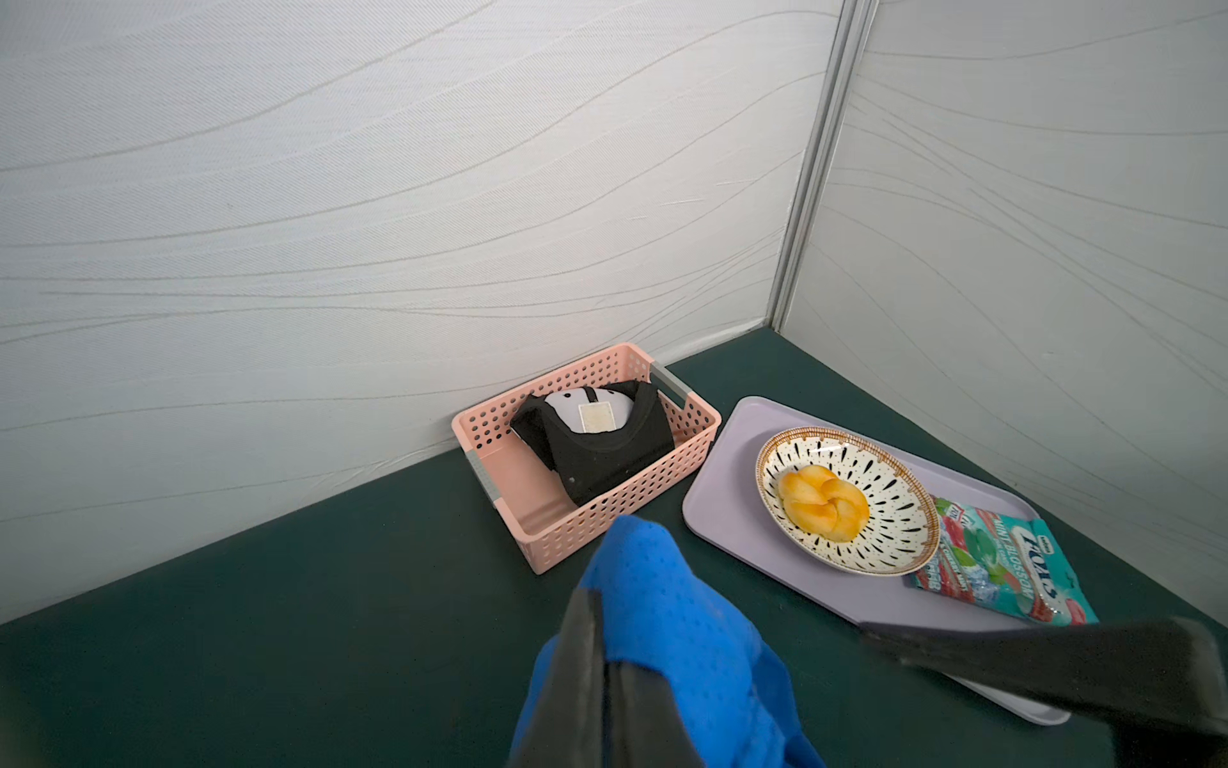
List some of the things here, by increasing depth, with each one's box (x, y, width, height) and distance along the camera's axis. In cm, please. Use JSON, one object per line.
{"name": "green snack bag", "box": [906, 498, 192, 127], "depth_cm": 45.6}
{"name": "patterned bowl", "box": [755, 427, 186, 149], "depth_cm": 50.0}
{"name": "black bag", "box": [511, 381, 163, 124], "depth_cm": 52.9}
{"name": "light purple tray", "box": [683, 397, 387, 328], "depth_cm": 54.0}
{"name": "pink plastic basket", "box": [452, 343, 269, 231], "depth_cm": 54.5}

